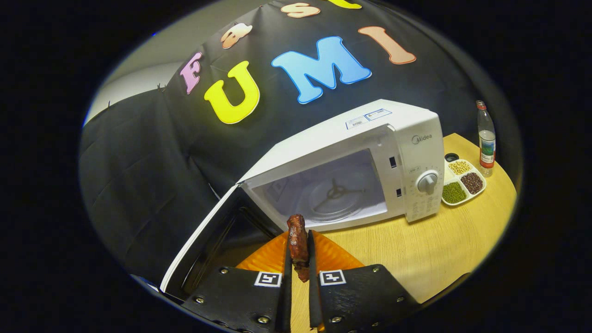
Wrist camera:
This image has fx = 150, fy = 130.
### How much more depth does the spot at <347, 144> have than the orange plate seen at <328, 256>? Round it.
4 inches

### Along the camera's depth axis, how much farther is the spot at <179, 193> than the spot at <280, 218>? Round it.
13 inches

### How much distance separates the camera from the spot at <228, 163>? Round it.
31 inches

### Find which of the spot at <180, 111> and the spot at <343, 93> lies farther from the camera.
the spot at <180, 111>

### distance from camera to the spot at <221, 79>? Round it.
22 inches

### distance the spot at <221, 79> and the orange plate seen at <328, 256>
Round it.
35 inches

